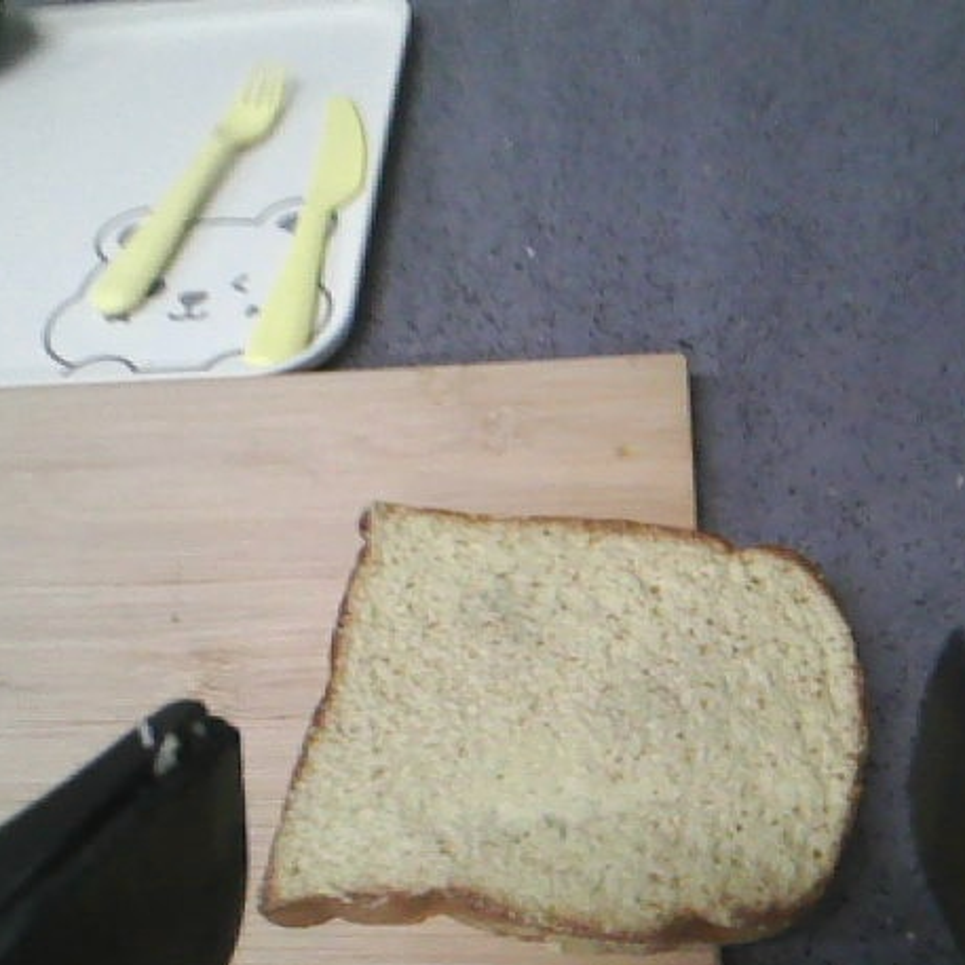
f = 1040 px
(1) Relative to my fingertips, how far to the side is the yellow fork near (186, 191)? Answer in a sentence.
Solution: I'd say 157 millimetres left.
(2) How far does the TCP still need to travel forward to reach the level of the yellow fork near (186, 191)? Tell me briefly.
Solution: Still 354 millimetres.
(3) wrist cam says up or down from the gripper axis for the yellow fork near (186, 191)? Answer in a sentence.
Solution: Shift up, then it points at the yellow fork near (186, 191).
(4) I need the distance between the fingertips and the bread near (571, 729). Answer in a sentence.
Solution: The gap is 156 millimetres.
